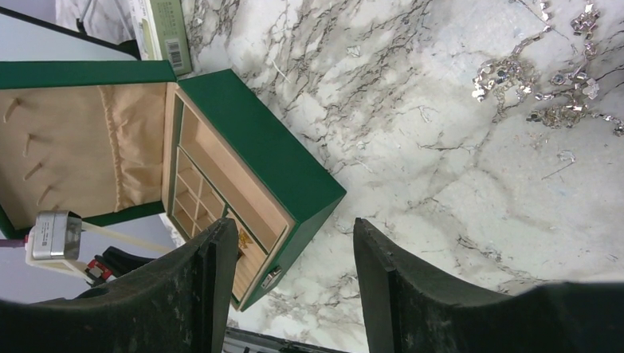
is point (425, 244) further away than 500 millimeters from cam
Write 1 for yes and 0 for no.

0

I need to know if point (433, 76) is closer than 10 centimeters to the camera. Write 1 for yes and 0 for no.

0

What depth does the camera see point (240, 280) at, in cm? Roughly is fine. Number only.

39

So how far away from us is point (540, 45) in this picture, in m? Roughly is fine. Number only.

0.17

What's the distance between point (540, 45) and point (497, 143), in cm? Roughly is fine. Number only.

5

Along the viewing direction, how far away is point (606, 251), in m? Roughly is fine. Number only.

0.18

